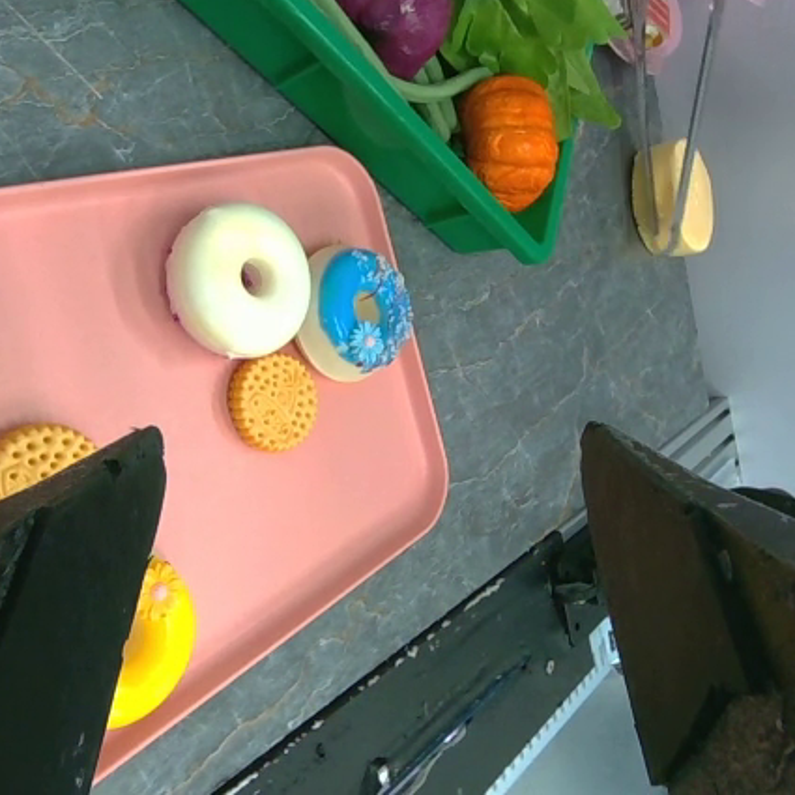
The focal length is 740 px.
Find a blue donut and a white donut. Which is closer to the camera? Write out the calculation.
Blue donut: pixel (358, 272), depth ≈ 36.5 cm
White donut: pixel (238, 272), depth ≈ 31.3 cm
Compare the depths: 31.3 < 36.5
Closer to the camera: white donut
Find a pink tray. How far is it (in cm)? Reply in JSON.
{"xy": [42, 272], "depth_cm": 28.3}
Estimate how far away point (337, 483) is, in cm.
38.4
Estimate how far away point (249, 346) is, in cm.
31.6
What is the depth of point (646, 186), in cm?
66.7
